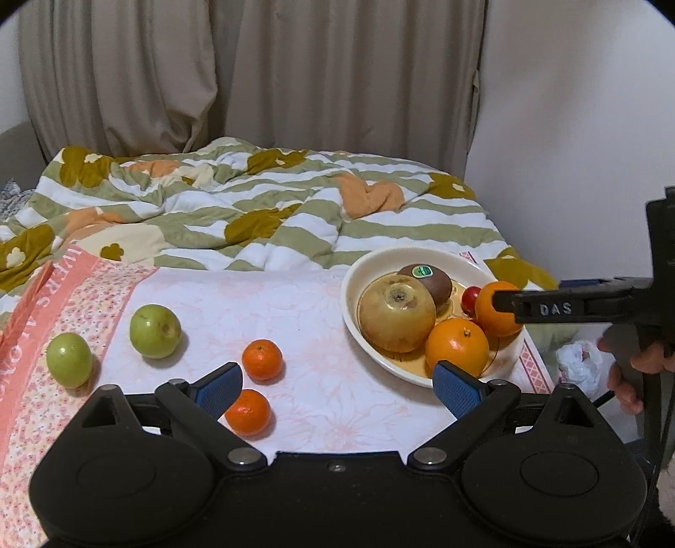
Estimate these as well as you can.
Q: I need the actual distance from the point at (505,443) to the point at (104,287), not the on-screen one. A rough figure will do. Don't use digits.
A: four hundred forty-two millimetres
Q: distance the point at (299,368) and the point at (352,422)
A rough figure will do. Don't use digits.
A: seventy millimetres
Q: What is the distance between the camera and the point at (352,422)? A rough figure will do. Don't use digits.
A: two hundred forty-eight millimetres
Q: The point at (529,315) from the point at (531,402), distance? A rough figure will do. Don't use digits.
A: one hundred twenty-eight millimetres
Q: Give the depth of the point at (299,368) relative to the camera. A rough figure will do. Don't use digits.
A: two hundred eighty-three millimetres
Q: So is the point at (505,443) further from the camera than 100 millimetres, would you say?
A: no
